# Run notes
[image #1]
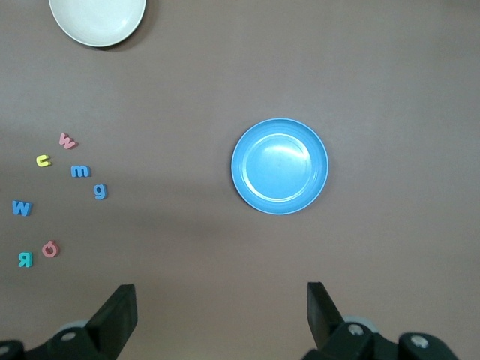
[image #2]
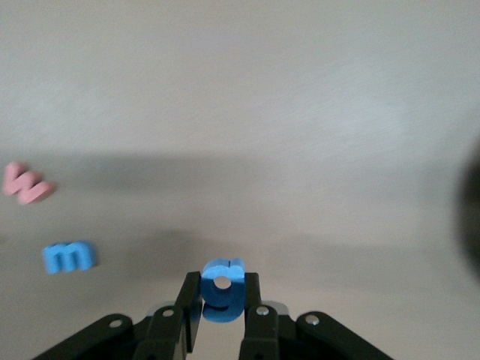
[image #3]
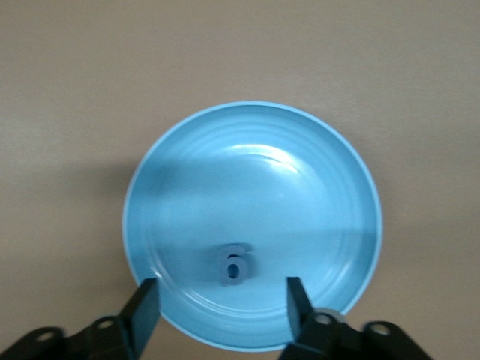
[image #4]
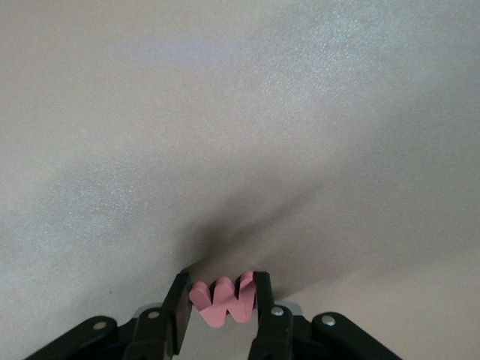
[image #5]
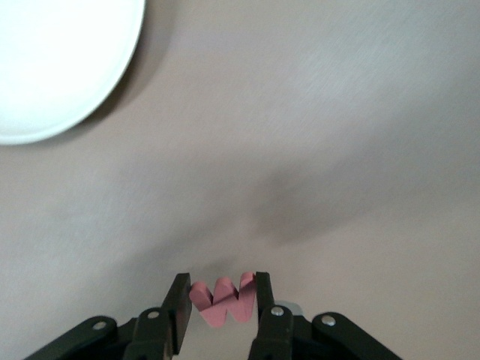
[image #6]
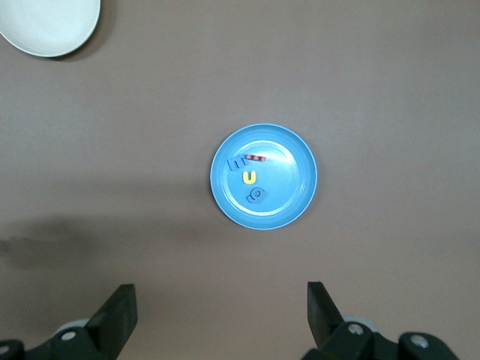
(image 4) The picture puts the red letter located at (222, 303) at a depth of 0.151 metres.
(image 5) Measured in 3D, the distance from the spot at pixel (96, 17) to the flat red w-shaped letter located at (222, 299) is 0.202 metres.
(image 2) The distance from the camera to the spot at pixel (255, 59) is 0.225 metres.
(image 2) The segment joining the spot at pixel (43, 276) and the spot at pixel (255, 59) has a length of 0.256 metres.
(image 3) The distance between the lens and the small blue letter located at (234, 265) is 0.243 metres.
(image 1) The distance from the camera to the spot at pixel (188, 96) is 0.610 metres.
